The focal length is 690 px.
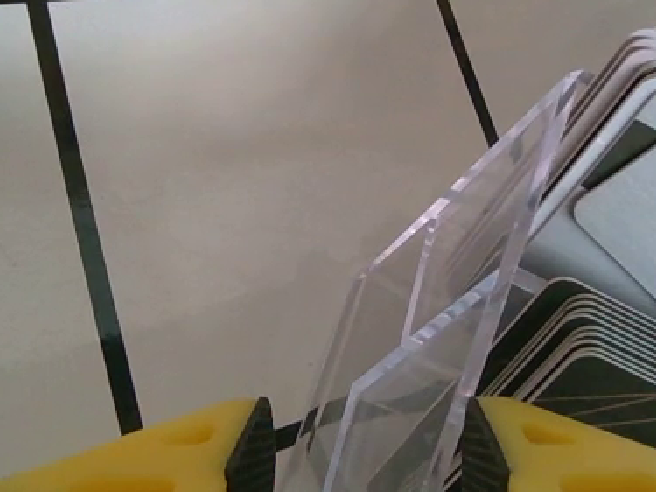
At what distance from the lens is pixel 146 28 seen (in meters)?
0.148

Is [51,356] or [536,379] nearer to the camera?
[536,379]

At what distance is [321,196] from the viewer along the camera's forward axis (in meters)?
0.154

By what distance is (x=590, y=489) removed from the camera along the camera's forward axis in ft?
0.232

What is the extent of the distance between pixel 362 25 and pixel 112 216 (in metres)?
0.077

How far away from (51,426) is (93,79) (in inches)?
2.65

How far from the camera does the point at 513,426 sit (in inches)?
3.18

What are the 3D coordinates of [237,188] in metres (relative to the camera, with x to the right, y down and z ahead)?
(-0.019, -0.012, 0.147)

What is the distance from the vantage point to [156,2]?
150mm

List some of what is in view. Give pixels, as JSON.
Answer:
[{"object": "clear stand", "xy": [413, 352]}]

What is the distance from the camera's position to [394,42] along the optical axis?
6.71 inches

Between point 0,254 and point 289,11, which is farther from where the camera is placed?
point 289,11

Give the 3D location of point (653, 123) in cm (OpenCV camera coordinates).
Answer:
(4.6, -1.7, 9.5)

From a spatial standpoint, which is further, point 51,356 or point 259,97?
point 259,97

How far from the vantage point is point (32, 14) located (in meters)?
0.140

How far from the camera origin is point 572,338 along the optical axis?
100 mm

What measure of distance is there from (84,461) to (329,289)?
0.261ft

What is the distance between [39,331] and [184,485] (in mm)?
69
